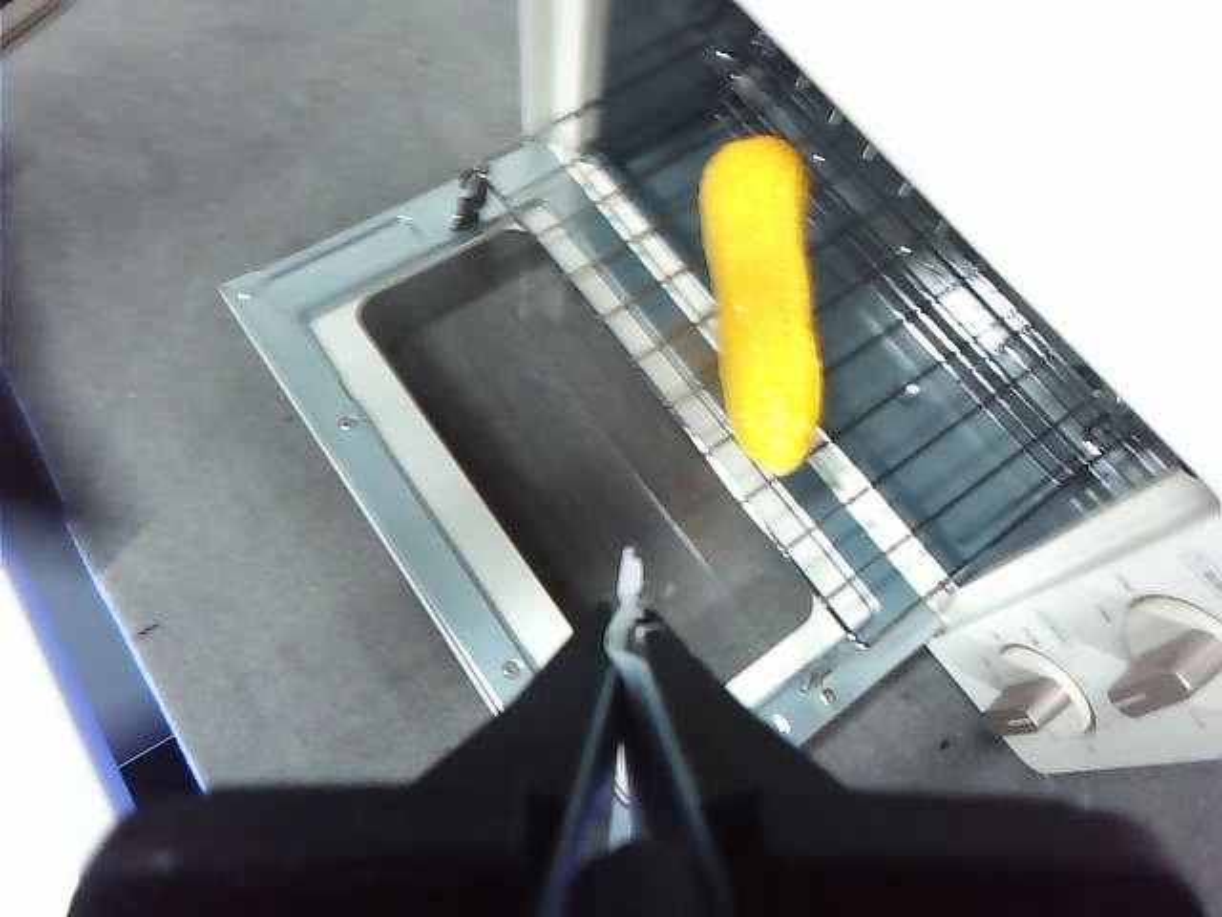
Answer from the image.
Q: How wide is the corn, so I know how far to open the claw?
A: 3.5 cm
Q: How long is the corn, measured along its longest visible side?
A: 12.8 cm
